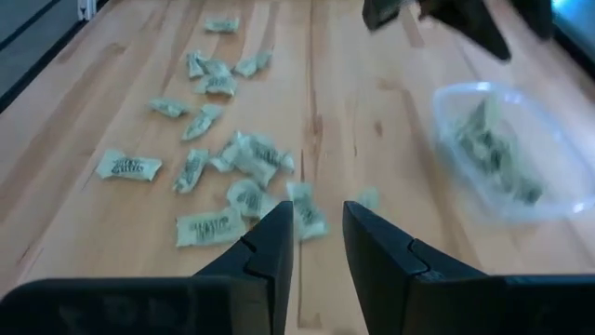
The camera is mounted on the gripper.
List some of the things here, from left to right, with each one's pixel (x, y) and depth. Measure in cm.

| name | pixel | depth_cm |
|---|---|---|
| green wrapped candy | [113, 163] | 29.5 |
| green wrapped candy | [172, 108] | 34.5 |
| green wrapped candy | [188, 178] | 28.2 |
| green wrapped candy | [194, 59] | 40.9 |
| green wrapped candy | [199, 126] | 33.0 |
| green wrapped candy | [209, 84] | 37.5 |
| green wrapped candy | [212, 25] | 47.8 |
| green wrapped candy | [213, 67] | 39.8 |
| green wrapped candy | [224, 160] | 29.4 |
| green wrapped candy | [226, 225] | 25.3 |
| green wrapped candy | [245, 195] | 27.3 |
| green wrapped candy | [246, 160] | 29.1 |
| green wrapped candy | [248, 67] | 40.2 |
| green wrapped candy | [257, 146] | 30.1 |
| green wrapped candy | [311, 222] | 25.3 |
| clear plastic container | [548, 155] | 30.0 |

